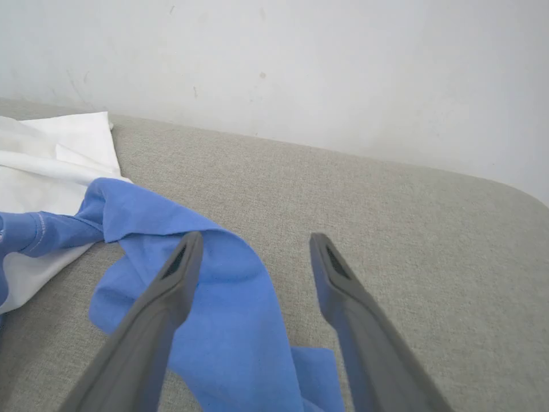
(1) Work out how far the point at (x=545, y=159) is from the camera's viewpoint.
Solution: 50.1 cm
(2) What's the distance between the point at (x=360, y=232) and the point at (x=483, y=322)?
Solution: 11.4 cm
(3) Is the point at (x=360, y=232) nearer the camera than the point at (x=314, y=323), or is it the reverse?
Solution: The point at (x=314, y=323)
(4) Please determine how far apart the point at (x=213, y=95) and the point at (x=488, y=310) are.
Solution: 49.8 cm
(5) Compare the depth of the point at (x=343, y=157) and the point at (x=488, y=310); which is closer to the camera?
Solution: The point at (x=488, y=310)
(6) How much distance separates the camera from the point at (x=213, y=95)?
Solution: 51.9 cm
